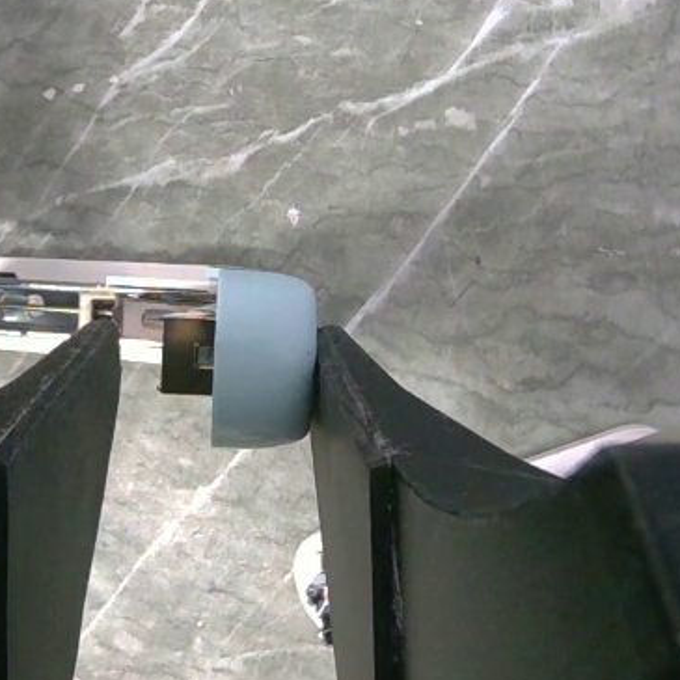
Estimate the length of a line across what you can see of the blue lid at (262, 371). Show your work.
Physical size ≈ 3.3 cm
Edge pixels: (258, 447), (268, 272)
Size in the image = √((268 - 258)² + (447 - 272)²) = 175 px
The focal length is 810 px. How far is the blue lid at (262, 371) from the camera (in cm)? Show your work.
Depth = focal length · physical size / size in the image = 810 · 3.3 / 175 = 15.3 cm
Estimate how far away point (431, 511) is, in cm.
6.1
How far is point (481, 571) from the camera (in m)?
0.05
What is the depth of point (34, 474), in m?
0.09
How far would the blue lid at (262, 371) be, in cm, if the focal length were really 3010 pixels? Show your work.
Depth = focal length · physical size / size in the image = 3010 · 3.3 / 175 = 56.8 cm
